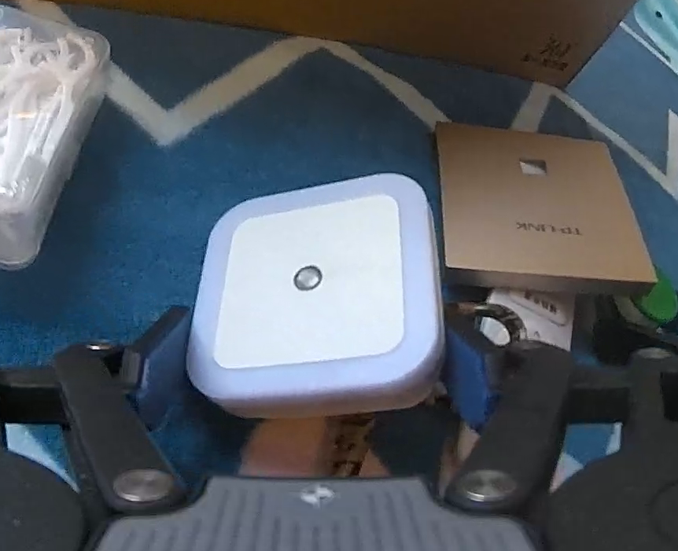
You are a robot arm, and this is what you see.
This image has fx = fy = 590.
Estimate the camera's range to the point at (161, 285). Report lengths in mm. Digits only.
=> 174
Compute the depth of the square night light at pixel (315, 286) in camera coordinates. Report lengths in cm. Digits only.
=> 14.1
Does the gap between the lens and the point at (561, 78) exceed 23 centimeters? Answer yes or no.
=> yes
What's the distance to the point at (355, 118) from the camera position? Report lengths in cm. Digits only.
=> 24.7
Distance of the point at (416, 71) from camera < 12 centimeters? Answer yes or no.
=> no
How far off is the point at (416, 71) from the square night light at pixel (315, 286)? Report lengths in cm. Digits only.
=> 18.5
